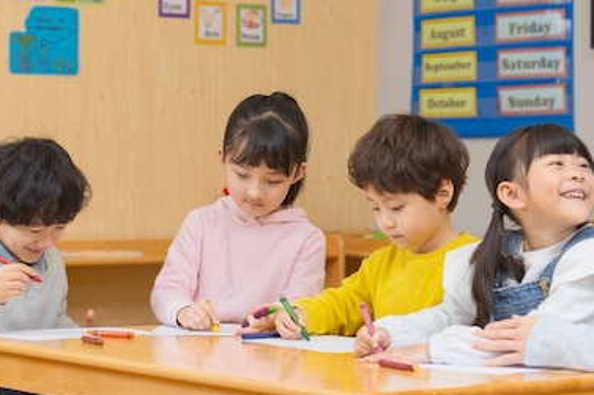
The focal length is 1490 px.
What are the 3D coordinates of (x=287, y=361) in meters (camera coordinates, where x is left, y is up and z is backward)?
(0.01, -0.26, -2.33)

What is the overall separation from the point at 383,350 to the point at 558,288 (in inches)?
12.2

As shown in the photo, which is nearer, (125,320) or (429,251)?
(429,251)

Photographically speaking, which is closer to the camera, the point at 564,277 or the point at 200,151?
the point at 564,277

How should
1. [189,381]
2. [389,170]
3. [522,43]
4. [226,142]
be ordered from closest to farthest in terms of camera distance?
[189,381] < [389,170] < [226,142] < [522,43]

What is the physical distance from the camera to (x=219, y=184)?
5.36 metres

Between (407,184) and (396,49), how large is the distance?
2990 mm

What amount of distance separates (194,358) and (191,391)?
0.60ft

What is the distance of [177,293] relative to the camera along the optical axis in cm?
324

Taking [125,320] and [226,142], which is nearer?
[226,142]

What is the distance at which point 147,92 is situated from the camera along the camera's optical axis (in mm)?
5222

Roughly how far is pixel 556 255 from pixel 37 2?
2.98 metres

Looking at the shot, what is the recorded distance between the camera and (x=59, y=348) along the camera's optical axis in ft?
8.29

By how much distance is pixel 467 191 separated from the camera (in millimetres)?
5308

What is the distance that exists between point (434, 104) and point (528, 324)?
330 cm

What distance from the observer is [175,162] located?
5274 millimetres

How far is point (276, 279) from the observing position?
3.30 meters

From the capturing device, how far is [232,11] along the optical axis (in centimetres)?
540

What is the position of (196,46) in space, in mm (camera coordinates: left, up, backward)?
(359, 539, -5335)

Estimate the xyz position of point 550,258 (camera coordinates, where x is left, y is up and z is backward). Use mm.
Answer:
(-411, -100, -2400)

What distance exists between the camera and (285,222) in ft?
11.1

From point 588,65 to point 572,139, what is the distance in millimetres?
2513

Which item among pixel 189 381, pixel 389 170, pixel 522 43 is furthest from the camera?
pixel 522 43
